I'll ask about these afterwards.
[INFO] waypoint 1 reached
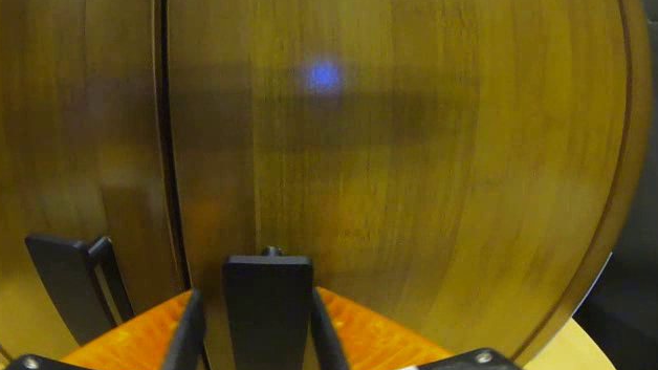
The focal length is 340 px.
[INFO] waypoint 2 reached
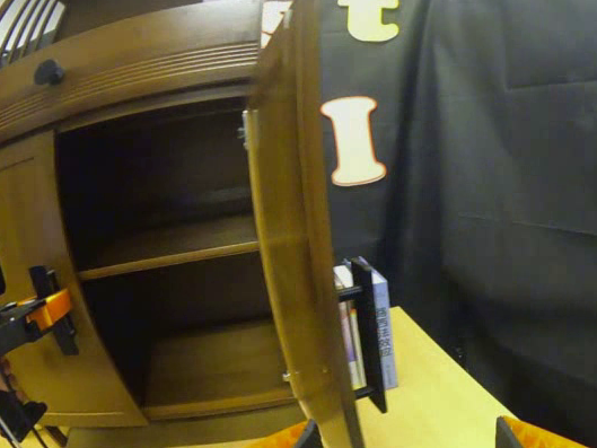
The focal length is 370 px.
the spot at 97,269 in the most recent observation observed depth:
445 millimeters
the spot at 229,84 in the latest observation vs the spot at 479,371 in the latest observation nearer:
the spot at 229,84 in the latest observation
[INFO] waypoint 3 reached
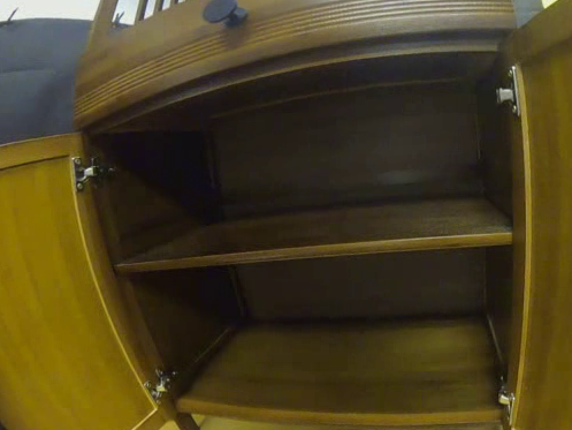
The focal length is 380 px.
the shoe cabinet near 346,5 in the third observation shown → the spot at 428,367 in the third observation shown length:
571 millimeters
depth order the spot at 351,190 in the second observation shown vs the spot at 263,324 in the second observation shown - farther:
the spot at 351,190 in the second observation shown
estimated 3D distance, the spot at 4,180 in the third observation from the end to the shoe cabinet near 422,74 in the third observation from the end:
212 millimeters
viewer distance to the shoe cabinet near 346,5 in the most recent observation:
312 millimeters
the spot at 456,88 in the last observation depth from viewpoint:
573 millimeters
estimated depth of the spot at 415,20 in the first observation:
115 millimeters
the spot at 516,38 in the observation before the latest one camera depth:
641 millimeters
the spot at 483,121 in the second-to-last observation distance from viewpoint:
798 millimeters
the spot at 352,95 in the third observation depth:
647 millimeters
